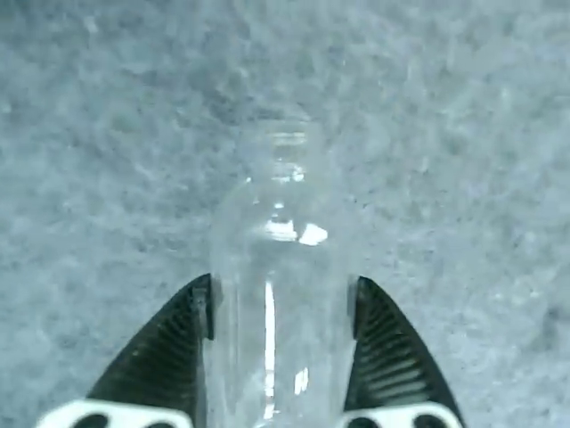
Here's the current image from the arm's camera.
Operator: Depth estimate for the bottle near [280, 268], please. (in cm) No need to be exact. Answer in JSON.
Robot: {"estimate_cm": 14}
Operator: Quick check: how far is the point at [383, 45] from the point at [47, 223]? (in cm) No need to be exact. Answer in JSON.
Robot: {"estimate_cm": 13}
Operator: What is the true 3D distance from the bottle near [280, 268] to the point at [512, 31]? (in cm) No need to be exact. Answer in JSON.
Robot: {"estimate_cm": 11}
Operator: Please tell me the depth of the point at [245, 169] as seen from the camera. (in cm) No need to be exact. Answer in JSON.
Robot: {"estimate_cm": 14}
Operator: What's the as-the-crow-flies distance from the point at [557, 166] to the point at [239, 131]? (in cm) No need to be exact. Answer in JSON.
Robot: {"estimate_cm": 12}
Operator: how far away is the point at [512, 31] from the camera in this shot
(in cm) No need to be exact. Answer in JSON.
Robot: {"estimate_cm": 13}
